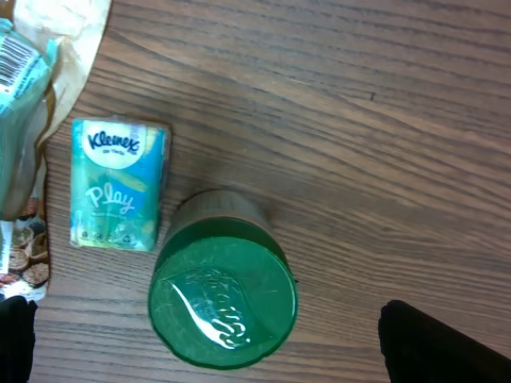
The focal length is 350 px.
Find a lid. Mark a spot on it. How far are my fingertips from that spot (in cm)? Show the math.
Where the fingertips would meet: pixel (214, 316), depth ≈ 9.5 cm
Lid: pixel (224, 288), depth ≈ 14.6 cm
Forward = object depth - fingertip depth = 14.6 - 9.5 = 5.1 cm
Right of the fingertips ≈ 0.4 cm
Down from the fingertips ≈ 0.7 cm
Total distance = √(forward² + right² + down²) = √(5.1² + 0.4² + 0.7²) = 5.2 cm
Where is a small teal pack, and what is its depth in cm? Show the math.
Pixel: (119, 144)
Opposite edges: (118, 247), (121, 116)
Apparent size = √((121 - 118)² + (247 - 116)²) = 131 px
Actual size ≈ 7.5 cm
Distance from the camera = focal length × actual size / apparent size = 350 × 7.5 / 131 = 20.0 cm
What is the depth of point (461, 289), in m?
0.240
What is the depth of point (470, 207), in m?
0.227
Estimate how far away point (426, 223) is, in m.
0.229
